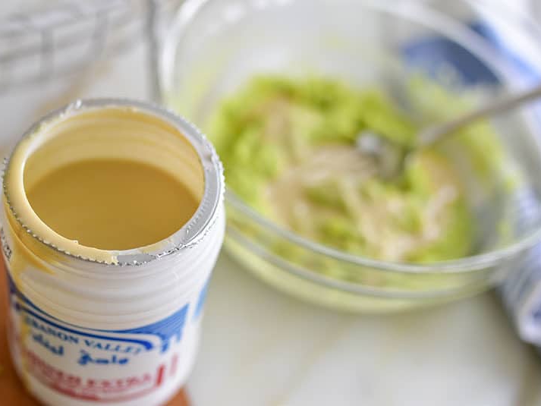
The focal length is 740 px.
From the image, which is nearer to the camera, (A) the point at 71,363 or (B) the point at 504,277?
(A) the point at 71,363

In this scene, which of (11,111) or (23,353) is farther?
(11,111)

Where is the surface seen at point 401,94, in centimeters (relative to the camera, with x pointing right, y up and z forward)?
(13, 11, 74)

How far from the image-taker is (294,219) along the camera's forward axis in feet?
1.97

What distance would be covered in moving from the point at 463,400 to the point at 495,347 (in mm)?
57

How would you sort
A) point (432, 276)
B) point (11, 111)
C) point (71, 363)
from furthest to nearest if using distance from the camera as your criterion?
point (11, 111)
point (432, 276)
point (71, 363)

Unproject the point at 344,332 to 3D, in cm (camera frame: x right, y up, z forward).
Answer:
(6, -10, 57)

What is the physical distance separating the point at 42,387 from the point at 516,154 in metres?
0.47

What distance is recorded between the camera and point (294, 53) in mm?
739

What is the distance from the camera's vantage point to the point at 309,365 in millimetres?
544

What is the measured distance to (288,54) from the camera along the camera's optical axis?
0.74 meters

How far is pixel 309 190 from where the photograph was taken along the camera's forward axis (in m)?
0.62

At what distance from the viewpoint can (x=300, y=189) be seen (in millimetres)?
622

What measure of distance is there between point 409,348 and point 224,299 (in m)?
0.15

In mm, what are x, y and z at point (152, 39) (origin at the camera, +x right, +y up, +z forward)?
(-87, 121, 542)

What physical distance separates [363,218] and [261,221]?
14 centimetres

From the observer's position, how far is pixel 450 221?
638 mm

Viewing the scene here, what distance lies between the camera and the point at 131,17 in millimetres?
611

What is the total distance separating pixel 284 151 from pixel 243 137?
0.13 feet

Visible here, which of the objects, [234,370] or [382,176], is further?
[382,176]

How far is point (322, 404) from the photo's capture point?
1.73ft

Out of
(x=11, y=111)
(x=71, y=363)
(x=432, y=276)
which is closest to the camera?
(x=71, y=363)

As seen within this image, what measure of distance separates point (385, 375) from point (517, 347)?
4.5 inches
